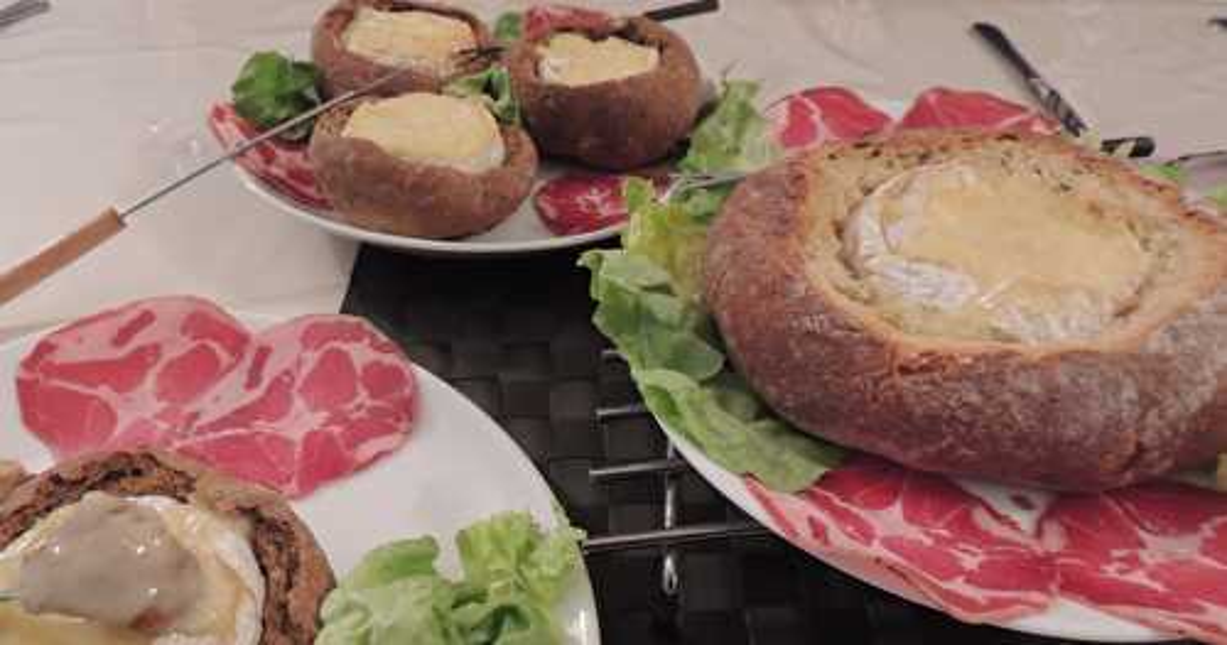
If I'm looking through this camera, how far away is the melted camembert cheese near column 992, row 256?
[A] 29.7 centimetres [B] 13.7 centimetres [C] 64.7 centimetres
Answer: [C]
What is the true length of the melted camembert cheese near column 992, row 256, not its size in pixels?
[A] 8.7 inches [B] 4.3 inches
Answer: [B]
